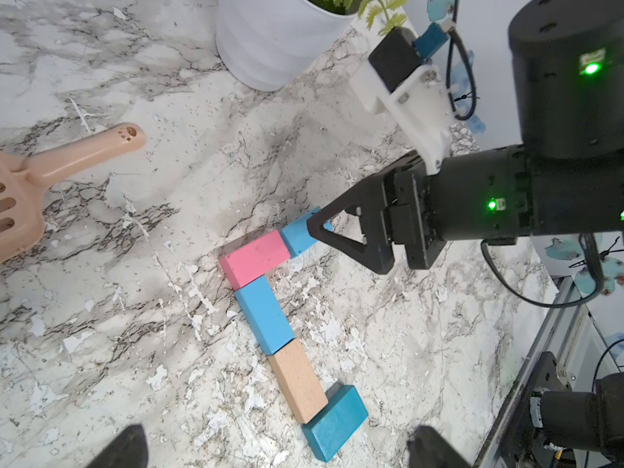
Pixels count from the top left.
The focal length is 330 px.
Prompt: How much does the light blue block seen at (329, 430) measure along its longest side in centimeters? Number only.
Response: 6.1

Prompt: Let's figure out how wide the light blue block seen at (329, 430) is. I need it in centimeters. Number only.
Response: 3.5

Prompt: The light blue block seen at (329, 430) — depth in centimeters? Number only.
Response: 28.3

Prompt: Checking: how far is the white plant pot from my camera right now in centimeters? Number only.
Response: 29.2

